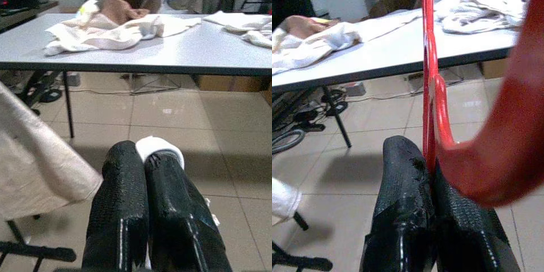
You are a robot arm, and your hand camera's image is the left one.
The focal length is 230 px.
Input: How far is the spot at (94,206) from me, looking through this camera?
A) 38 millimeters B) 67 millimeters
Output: B)
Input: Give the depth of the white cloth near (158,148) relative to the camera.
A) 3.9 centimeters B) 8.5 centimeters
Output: B)
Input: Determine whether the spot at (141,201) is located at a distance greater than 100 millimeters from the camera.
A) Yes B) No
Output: B)
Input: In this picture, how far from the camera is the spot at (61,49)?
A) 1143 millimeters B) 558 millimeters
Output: B)
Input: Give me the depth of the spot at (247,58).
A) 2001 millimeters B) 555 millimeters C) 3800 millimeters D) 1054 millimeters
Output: B)
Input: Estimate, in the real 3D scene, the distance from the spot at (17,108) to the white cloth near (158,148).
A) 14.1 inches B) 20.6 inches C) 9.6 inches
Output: A)
